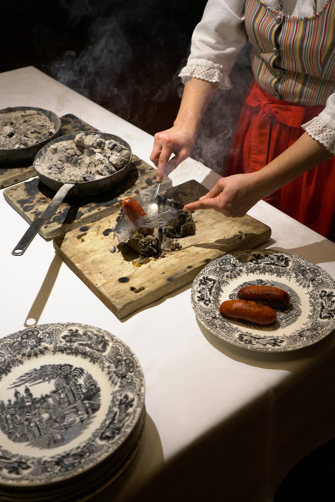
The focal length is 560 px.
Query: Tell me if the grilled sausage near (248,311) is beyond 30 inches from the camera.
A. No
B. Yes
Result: B. Yes
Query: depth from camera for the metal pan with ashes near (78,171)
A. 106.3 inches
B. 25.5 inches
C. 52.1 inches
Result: C. 52.1 inches
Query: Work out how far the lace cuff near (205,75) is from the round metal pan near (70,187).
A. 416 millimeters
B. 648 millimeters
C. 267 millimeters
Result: A. 416 millimeters
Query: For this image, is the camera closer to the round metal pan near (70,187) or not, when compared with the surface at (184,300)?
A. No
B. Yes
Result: A. No
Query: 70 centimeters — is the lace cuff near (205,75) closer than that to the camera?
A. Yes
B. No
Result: B. No
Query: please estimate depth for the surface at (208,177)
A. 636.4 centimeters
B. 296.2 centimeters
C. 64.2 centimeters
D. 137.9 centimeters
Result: D. 137.9 centimeters
